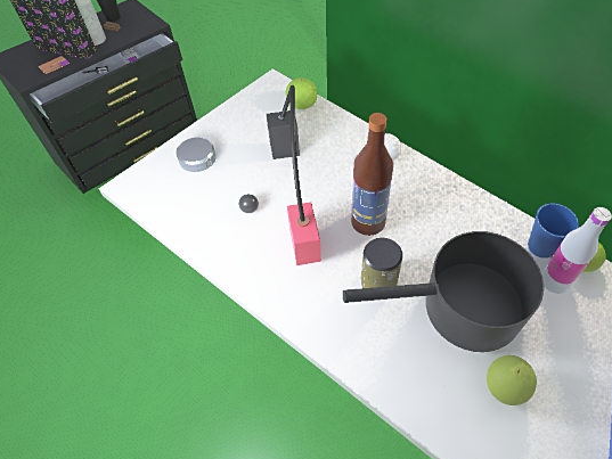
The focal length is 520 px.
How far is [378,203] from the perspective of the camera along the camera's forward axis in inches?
39.72

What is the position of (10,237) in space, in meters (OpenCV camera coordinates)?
(-1.114, 0.029, 2.106)

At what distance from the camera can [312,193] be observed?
1172 millimetres

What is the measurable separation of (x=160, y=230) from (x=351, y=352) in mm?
484

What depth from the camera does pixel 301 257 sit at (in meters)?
1.040

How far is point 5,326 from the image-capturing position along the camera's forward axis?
1.892 meters

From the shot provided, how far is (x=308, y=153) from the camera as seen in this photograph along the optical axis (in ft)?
4.077

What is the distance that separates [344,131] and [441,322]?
566 mm

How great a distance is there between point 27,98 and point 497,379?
171.6 centimetres

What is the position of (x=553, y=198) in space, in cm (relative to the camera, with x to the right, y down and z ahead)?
(67.4, -8.4, 134.0)

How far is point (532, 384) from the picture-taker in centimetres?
83.2

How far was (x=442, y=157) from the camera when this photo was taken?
5.058ft

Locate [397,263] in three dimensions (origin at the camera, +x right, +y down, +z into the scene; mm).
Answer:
(166, 62, 929)

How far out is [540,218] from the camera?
3.374ft

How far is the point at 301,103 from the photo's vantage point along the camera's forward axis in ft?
4.213

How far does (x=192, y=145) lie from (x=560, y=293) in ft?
2.850
